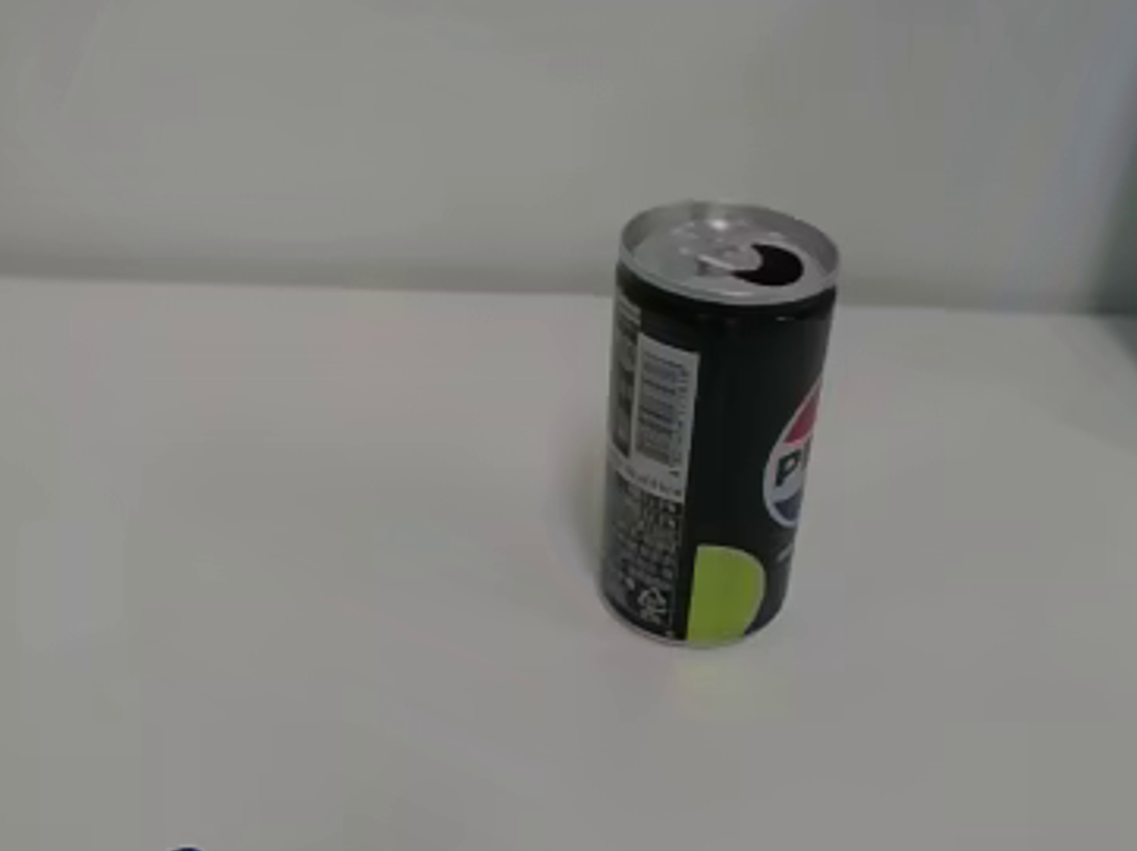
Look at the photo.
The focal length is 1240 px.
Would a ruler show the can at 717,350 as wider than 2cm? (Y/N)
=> Y.
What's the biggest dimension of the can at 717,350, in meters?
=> Around 0.112m.
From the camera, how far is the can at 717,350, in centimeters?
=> Around 27.4cm.
